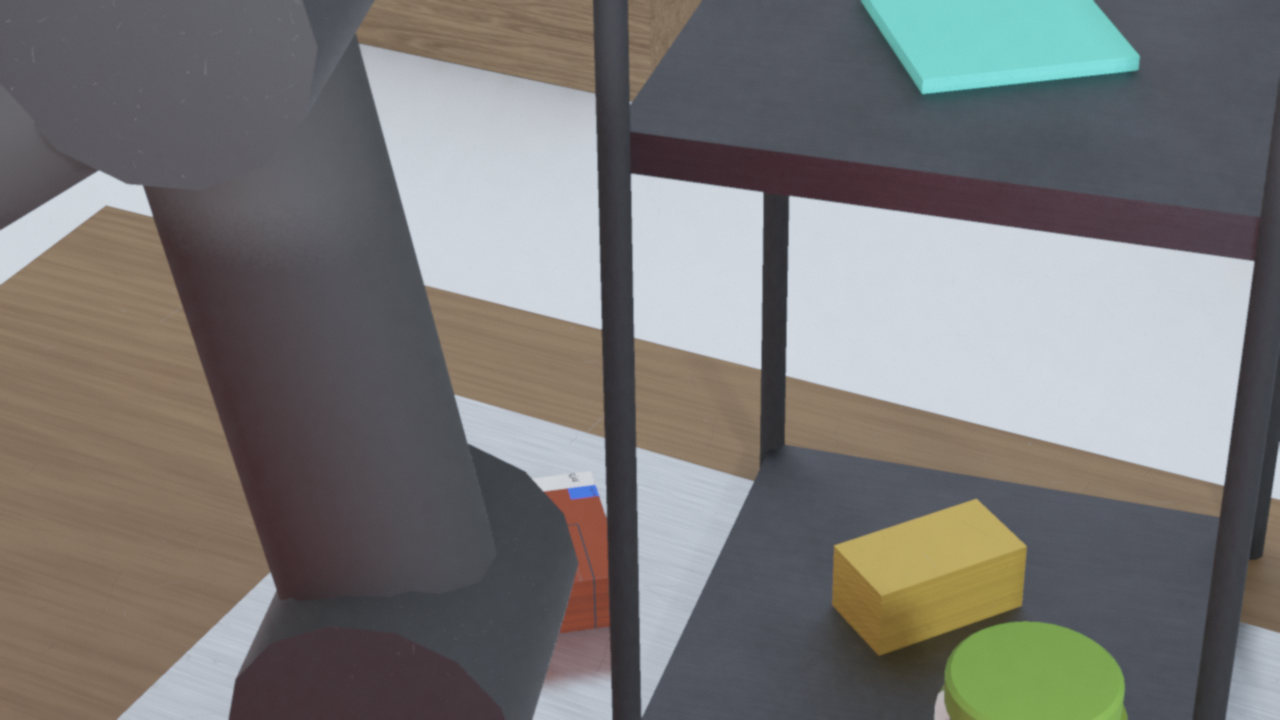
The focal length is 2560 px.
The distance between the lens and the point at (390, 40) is 3193 mm.
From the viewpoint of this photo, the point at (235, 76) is 753 mm away.
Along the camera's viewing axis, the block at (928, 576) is 1148 mm out.
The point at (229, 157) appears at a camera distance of 769 mm.
